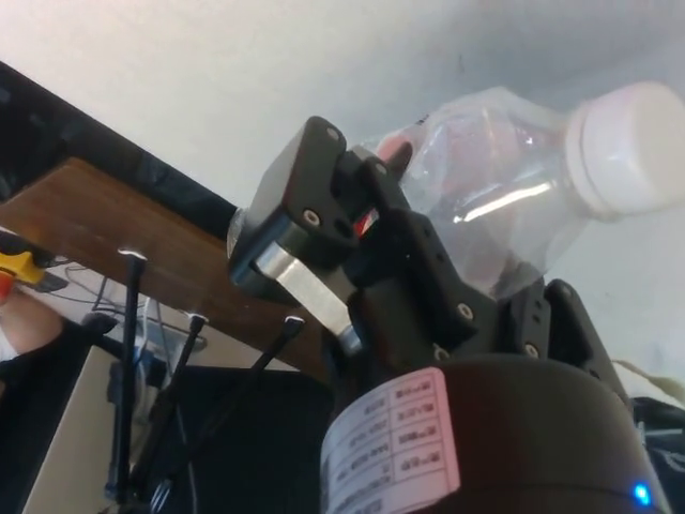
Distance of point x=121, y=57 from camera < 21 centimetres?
nope
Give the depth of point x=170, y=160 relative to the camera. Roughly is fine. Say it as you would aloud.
fifty-five centimetres
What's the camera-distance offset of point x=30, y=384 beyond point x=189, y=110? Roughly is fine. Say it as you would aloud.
one hundred sixty-nine centimetres
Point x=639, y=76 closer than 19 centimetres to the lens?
nope
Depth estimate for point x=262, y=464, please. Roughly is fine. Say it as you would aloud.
one hundred forty-two centimetres
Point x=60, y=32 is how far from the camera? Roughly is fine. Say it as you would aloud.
forty-three centimetres
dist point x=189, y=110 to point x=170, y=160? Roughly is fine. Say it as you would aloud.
nine centimetres
